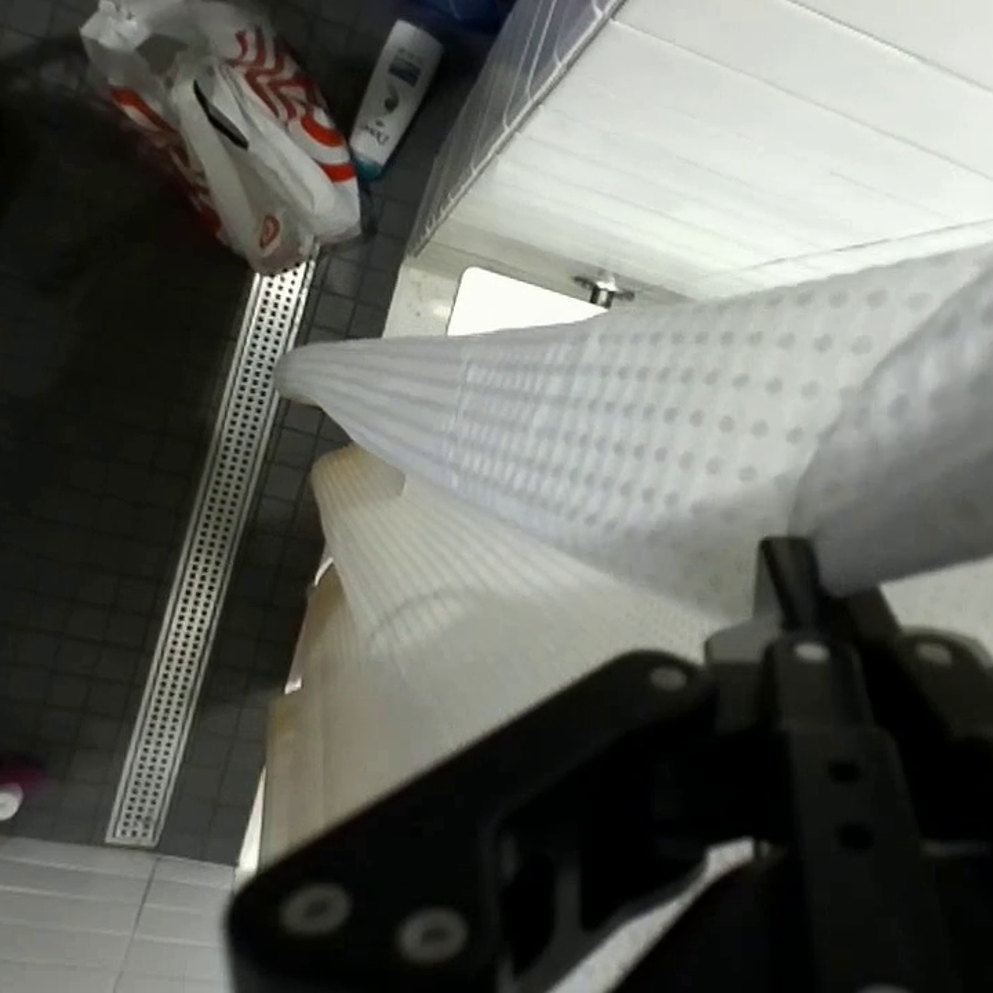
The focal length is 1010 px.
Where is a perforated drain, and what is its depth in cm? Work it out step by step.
Pixel: (279, 291)
Edge pixels: (133, 845), (282, 274)
Span in the image = √((282 − 133)² + (845 − 274)²) = 590 px
True span ≈ 83.6 cm
Depth = focal length × true span ÷ span in the image = 1010 × 83.6 ÷ 590 = 143.1 cm
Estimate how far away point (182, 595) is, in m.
1.41
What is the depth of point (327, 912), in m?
0.08
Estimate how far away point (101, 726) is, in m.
1.41
